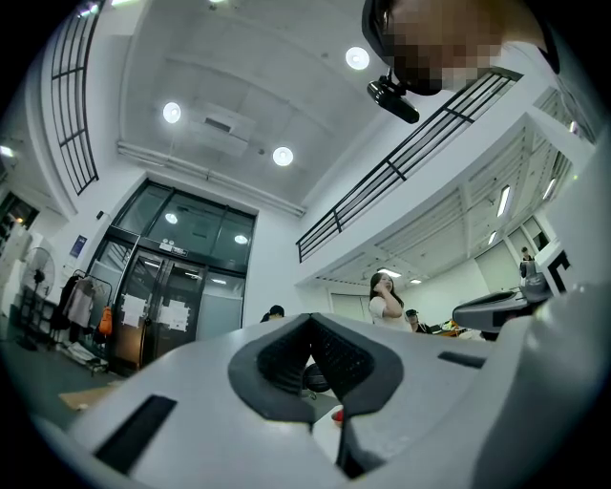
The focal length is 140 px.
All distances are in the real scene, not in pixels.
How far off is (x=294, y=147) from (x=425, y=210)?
13.385ft

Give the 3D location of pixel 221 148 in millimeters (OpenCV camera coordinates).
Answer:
(-2288, -2510, 3138)

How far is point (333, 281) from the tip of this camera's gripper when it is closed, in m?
4.618

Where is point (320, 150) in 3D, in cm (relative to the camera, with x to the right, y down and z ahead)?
(41.6, -298.1, 422.4)

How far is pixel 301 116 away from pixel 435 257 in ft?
19.228

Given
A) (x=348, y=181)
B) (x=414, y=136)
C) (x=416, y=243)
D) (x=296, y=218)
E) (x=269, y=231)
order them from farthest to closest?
(x=296, y=218), (x=269, y=231), (x=348, y=181), (x=416, y=243), (x=414, y=136)

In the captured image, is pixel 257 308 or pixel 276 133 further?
pixel 276 133

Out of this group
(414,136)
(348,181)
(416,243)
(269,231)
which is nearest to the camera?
(414,136)

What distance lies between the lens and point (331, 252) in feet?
9.400

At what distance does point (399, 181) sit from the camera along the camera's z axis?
2213 mm

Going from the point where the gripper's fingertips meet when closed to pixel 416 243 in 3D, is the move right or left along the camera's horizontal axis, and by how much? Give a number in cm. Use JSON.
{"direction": "right", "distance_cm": 249.2}

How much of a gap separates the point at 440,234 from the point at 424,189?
1.865m

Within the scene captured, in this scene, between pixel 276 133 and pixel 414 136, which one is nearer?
pixel 414 136

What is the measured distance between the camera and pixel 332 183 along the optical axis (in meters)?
3.991

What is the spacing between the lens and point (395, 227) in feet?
6.652

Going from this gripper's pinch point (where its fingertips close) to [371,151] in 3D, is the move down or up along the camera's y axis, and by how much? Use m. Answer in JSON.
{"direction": "up", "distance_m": 2.253}

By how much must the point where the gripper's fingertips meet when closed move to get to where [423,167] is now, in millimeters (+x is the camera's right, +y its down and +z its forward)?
(1678, -1139, 1519)

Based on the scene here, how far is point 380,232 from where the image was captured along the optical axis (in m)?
2.095

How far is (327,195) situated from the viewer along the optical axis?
4011mm

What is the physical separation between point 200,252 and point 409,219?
4218 mm

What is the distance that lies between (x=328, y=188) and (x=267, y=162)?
225.0 cm

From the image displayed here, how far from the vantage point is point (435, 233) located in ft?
8.440

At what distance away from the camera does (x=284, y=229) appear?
444.8 centimetres

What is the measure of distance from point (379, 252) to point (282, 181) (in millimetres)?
4090

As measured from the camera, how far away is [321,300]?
3.912 metres

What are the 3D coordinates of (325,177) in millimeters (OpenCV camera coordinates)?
(521, -1925, 4047)

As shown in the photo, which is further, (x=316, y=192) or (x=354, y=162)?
(x=316, y=192)
